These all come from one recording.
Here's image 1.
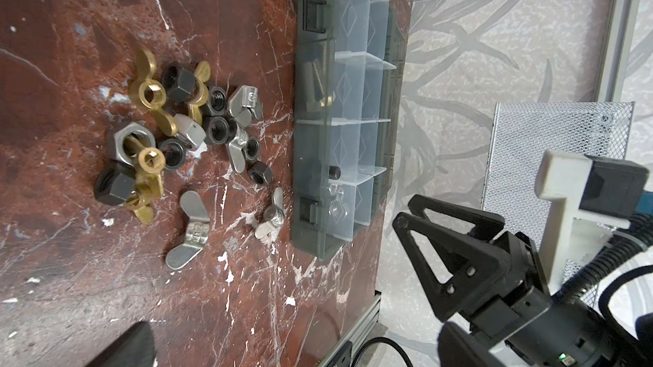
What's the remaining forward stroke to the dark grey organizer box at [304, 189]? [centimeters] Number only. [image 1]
22.1
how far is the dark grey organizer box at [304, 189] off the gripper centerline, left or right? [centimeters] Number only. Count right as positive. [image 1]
+0.8
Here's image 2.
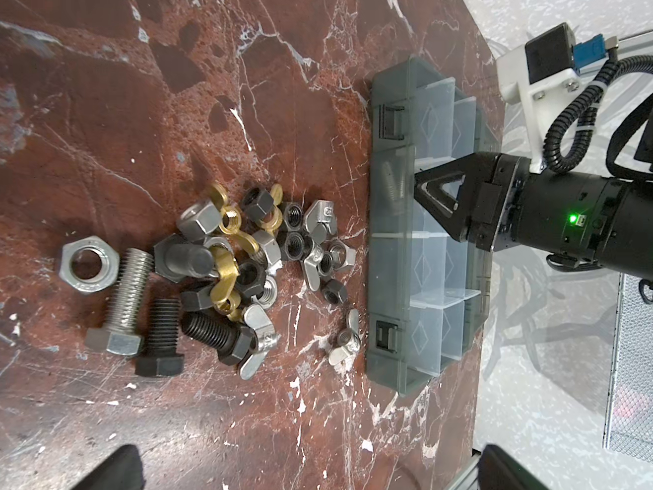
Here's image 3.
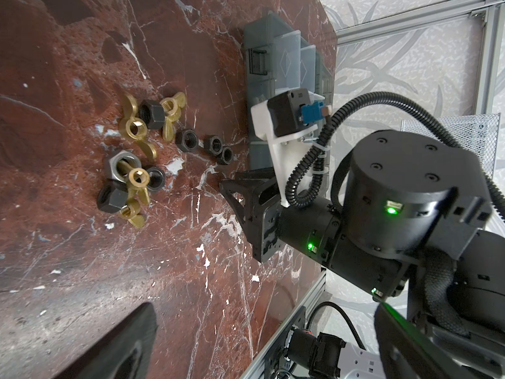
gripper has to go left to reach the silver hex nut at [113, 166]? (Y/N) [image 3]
Y
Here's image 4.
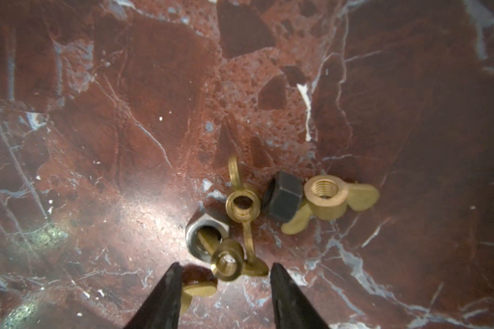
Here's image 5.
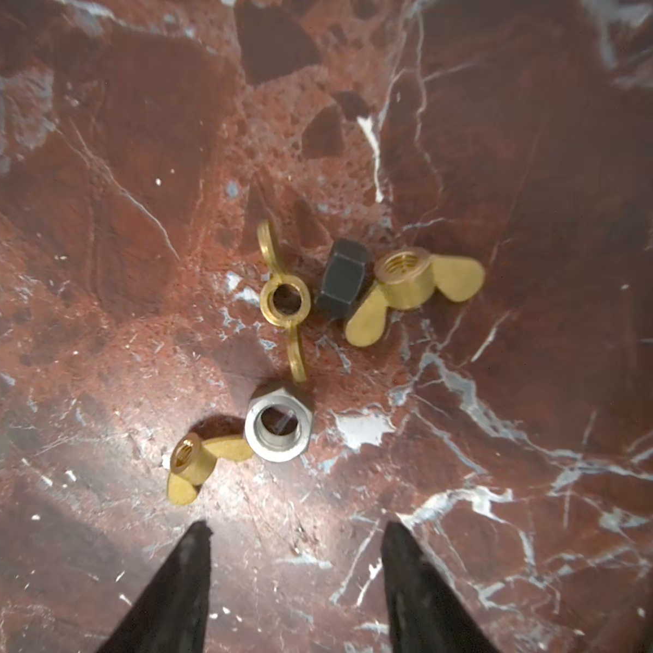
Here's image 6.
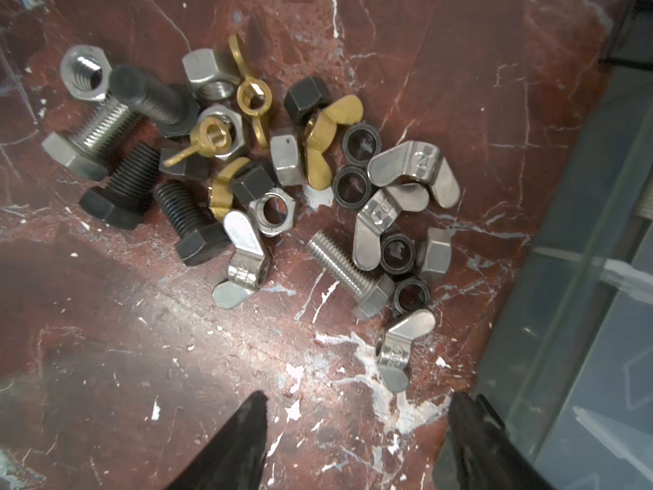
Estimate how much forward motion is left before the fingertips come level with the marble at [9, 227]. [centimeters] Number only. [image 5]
7.7
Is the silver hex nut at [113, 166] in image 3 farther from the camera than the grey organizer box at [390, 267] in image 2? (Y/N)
N
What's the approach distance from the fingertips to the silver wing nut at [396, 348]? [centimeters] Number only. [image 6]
4.9
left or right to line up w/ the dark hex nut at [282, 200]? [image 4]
right
